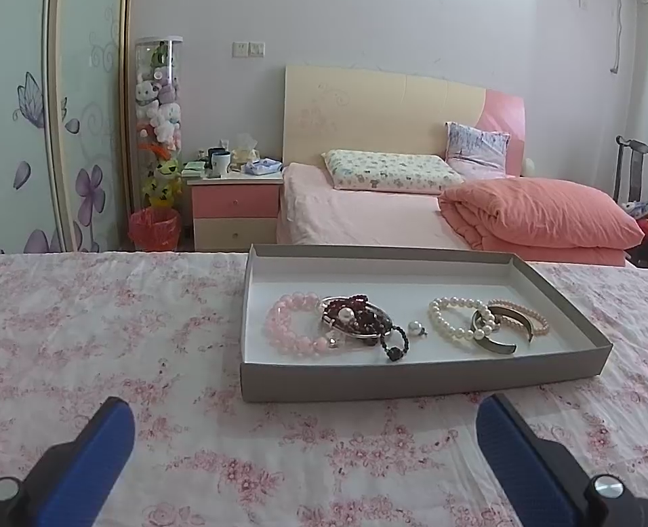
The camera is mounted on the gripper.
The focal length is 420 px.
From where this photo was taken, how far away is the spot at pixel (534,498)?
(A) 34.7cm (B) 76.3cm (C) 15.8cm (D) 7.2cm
D
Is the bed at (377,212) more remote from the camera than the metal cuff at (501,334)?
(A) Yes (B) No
A
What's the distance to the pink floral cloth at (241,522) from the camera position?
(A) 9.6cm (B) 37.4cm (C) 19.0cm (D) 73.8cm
C
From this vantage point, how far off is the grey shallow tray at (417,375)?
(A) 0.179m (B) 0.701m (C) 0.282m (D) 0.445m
C
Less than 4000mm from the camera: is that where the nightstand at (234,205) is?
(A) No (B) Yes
B
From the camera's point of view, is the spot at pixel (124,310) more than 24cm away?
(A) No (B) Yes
B
